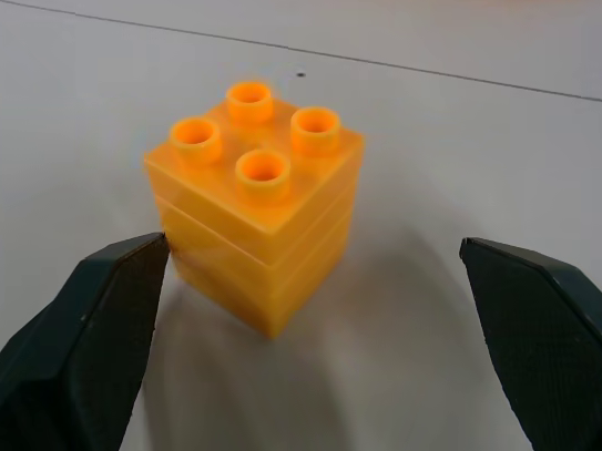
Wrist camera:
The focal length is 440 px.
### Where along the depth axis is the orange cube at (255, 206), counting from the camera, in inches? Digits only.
3.1

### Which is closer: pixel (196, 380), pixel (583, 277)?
pixel (583, 277)

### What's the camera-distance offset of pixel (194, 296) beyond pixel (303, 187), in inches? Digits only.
1.2

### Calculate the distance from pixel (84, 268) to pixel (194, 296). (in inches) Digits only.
1.6

